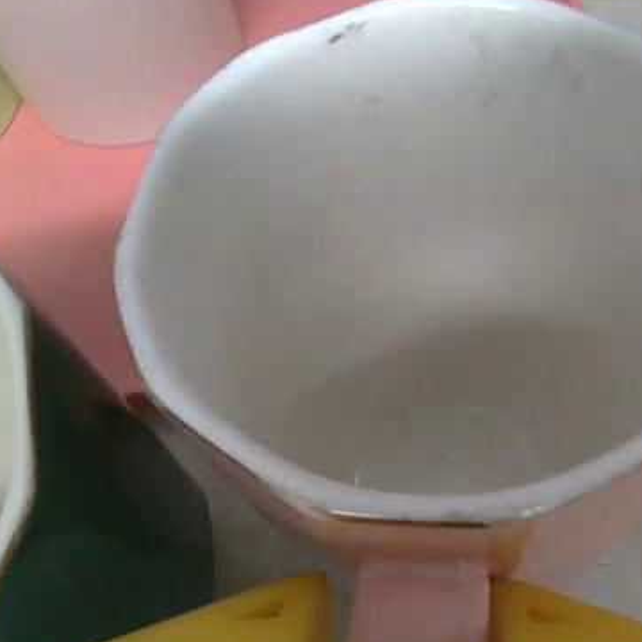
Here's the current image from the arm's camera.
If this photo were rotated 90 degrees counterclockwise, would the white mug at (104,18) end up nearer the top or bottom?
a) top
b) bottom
b
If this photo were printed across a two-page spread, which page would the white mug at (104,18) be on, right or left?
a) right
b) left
b
